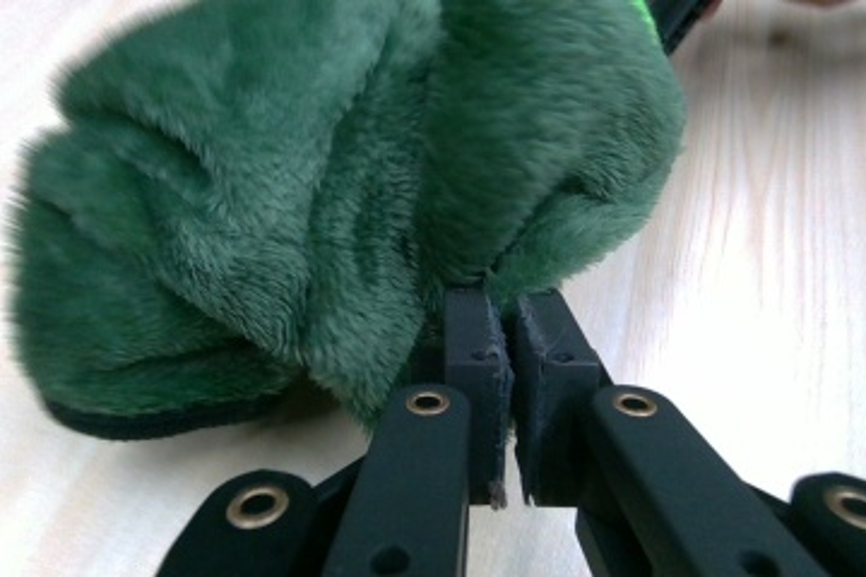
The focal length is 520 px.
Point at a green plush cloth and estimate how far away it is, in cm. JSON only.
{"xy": [323, 157], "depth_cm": 10.8}
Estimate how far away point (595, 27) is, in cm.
8.4
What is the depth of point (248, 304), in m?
0.10
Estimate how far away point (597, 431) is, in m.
0.07
